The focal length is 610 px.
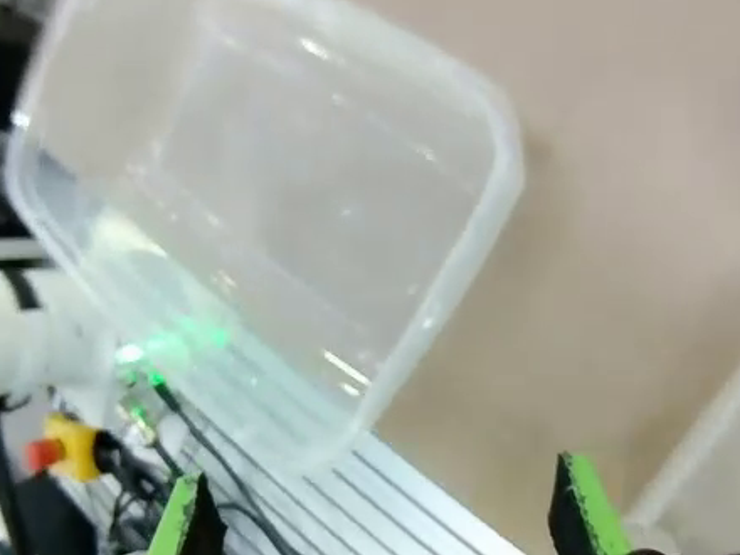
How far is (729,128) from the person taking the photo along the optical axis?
270 mm

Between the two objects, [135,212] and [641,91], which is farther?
[135,212]

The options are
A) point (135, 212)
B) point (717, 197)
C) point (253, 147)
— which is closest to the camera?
point (717, 197)

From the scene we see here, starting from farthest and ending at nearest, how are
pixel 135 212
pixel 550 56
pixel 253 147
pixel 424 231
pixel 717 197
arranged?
pixel 135 212
pixel 253 147
pixel 424 231
pixel 550 56
pixel 717 197

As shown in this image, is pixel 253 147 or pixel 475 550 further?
pixel 475 550

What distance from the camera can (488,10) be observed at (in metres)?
0.328

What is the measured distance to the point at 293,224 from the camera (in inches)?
15.46

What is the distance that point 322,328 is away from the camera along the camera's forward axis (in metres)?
0.385

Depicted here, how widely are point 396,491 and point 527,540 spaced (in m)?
0.224

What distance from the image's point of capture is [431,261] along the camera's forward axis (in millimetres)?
349

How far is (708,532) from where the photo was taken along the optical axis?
10.86 inches

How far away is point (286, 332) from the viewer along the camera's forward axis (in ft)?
1.305

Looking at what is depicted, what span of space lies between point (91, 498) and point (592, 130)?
0.736m

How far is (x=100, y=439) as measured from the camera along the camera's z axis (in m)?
0.693

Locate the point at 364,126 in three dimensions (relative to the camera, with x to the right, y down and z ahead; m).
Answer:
(-0.003, -0.092, 0.367)

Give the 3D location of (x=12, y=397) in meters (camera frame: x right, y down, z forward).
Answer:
(-0.323, 0.102, 0.479)

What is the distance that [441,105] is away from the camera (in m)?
0.343

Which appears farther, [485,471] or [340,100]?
[340,100]

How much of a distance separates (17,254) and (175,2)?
1627 mm

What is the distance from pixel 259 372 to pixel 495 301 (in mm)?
173

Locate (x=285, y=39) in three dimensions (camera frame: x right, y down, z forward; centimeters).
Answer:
(-5.7, -16.3, 39.3)

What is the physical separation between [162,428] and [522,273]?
440mm

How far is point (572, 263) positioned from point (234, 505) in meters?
0.459
